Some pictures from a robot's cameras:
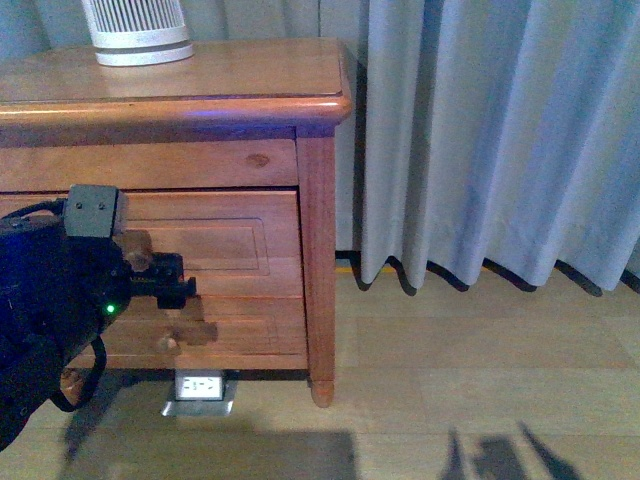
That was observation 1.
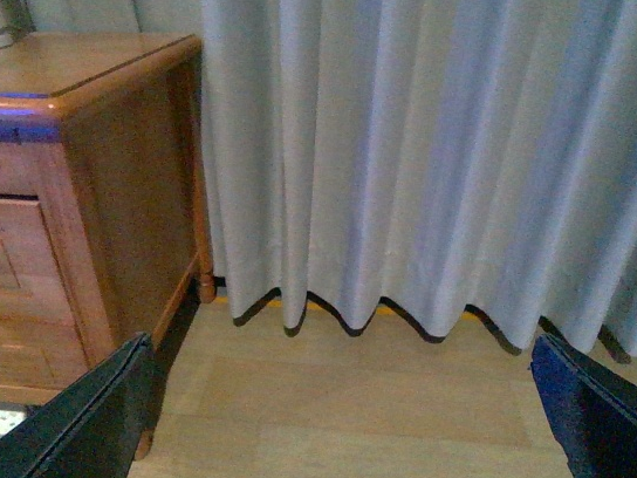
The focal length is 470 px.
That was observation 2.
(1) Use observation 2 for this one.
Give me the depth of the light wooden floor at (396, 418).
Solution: about 29.2 inches
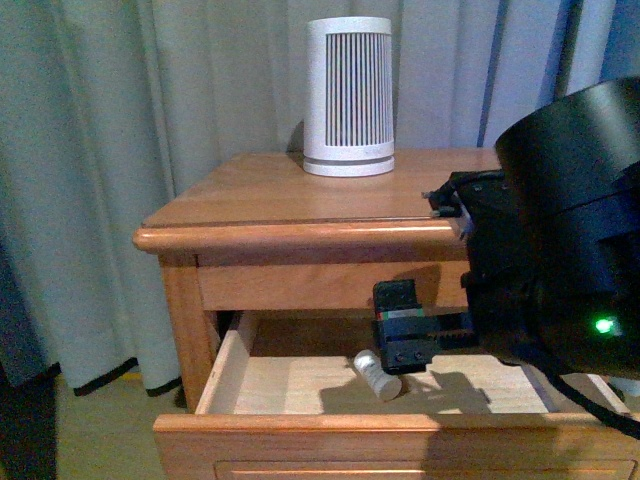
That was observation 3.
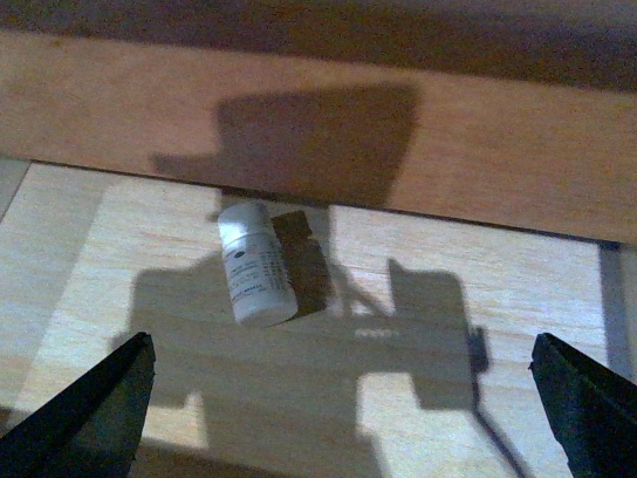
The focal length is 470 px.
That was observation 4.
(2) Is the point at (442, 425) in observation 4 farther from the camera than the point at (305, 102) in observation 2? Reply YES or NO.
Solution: NO
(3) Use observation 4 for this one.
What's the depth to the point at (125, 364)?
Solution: about 3.4 inches
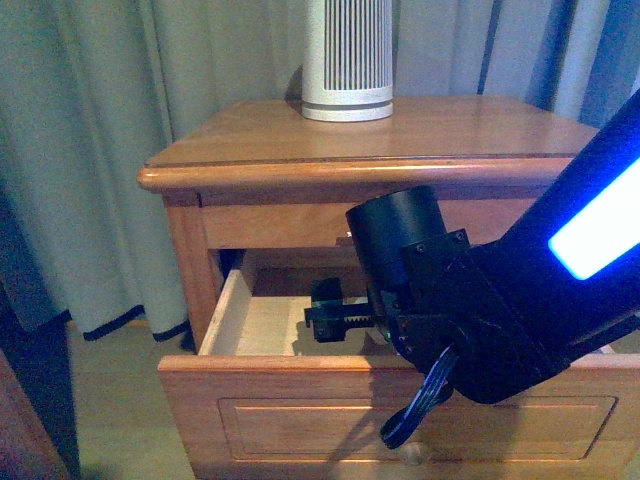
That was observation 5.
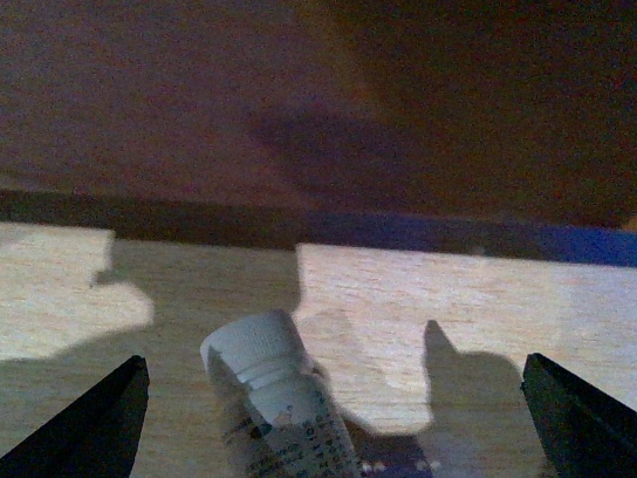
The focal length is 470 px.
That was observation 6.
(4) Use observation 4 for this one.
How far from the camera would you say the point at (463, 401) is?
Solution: about 8.7 inches
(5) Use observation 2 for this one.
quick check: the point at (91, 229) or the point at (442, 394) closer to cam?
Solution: the point at (91, 229)
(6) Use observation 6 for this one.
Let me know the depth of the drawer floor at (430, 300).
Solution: about 6.3 inches
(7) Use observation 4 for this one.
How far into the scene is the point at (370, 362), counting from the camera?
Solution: about 9.1 inches
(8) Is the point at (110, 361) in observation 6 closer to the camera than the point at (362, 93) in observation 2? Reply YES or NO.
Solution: YES
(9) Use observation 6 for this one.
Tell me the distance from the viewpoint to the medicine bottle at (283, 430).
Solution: about 4.0 inches
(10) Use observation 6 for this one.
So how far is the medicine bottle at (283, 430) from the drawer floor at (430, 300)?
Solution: about 3.0 inches
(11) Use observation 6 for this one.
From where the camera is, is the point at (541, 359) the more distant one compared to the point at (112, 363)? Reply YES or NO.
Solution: NO
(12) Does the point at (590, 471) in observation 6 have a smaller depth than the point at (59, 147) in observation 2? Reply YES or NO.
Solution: YES
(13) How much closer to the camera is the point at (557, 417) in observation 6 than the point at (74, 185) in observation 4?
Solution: 7.6 inches
